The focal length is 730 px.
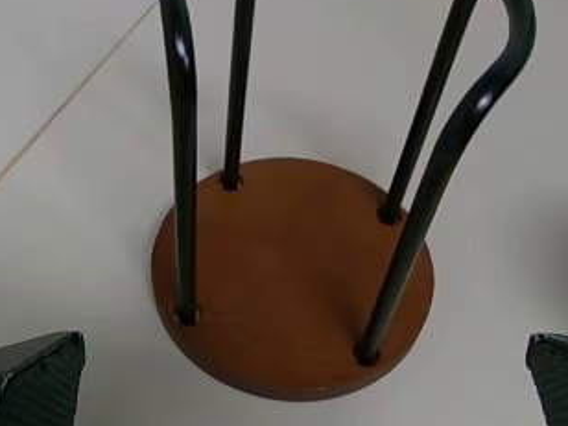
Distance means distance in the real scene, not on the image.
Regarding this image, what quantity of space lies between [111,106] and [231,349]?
13.9cm

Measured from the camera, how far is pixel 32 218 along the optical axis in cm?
29.0

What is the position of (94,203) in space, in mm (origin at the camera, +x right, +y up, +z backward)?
(-78, 4, -297)

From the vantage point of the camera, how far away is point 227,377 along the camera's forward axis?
0.246 metres

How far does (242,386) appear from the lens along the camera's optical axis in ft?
0.810

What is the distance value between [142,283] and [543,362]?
0.639ft

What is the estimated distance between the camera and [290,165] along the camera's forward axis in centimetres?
30.5

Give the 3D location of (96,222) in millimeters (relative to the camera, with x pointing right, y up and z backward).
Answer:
(-76, -4, -291)

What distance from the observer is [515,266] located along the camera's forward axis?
29.1cm

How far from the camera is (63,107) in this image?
32.8 centimetres

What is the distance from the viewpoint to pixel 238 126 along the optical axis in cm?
26.9

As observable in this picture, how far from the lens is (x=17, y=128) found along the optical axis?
320mm

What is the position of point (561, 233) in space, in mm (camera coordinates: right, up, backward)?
(112, -9, -303)

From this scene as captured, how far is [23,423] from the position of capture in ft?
0.246
